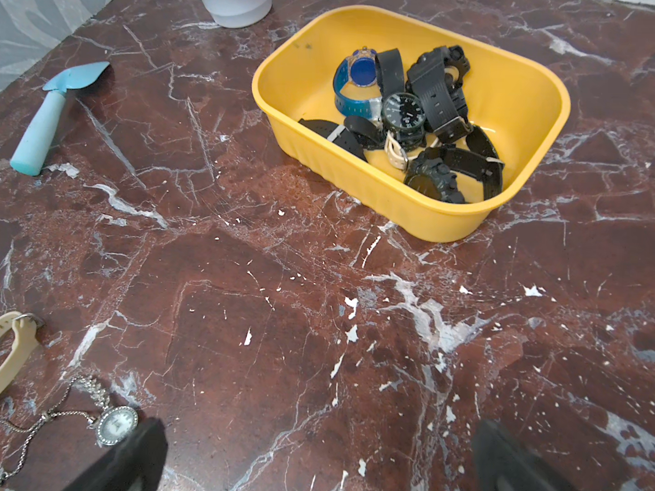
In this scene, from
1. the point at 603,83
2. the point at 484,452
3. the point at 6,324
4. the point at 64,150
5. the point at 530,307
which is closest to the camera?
the point at 484,452

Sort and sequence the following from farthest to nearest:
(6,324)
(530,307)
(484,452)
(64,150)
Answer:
(64,150) > (6,324) > (530,307) > (484,452)

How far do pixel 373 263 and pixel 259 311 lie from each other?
0.103 meters

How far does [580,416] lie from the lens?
20.8cm

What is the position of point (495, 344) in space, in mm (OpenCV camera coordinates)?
(122, 68, 232)

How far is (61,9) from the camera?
20.99 inches

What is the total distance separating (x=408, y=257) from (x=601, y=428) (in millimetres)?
160

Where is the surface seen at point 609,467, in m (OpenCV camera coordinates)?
(0.173, 0.127, 0.194)

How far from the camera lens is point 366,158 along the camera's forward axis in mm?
317

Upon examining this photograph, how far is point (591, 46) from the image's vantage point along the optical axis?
369 mm

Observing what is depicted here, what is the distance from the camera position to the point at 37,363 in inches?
9.91

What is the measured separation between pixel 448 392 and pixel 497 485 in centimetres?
14.7

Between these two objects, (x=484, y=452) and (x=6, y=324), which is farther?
(x=6, y=324)

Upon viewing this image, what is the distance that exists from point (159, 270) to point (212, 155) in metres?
0.131

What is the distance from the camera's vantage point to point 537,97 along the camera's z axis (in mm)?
269

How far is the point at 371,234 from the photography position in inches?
11.07

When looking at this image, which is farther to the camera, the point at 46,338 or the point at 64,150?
the point at 64,150

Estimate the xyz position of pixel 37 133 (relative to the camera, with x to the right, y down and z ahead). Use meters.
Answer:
(-0.335, -0.120, 0.351)

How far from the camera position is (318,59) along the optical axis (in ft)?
1.129

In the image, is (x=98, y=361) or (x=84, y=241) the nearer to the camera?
(x=98, y=361)

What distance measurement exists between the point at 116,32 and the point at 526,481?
656mm

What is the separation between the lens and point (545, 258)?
259mm

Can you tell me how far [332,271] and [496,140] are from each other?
0.661 ft
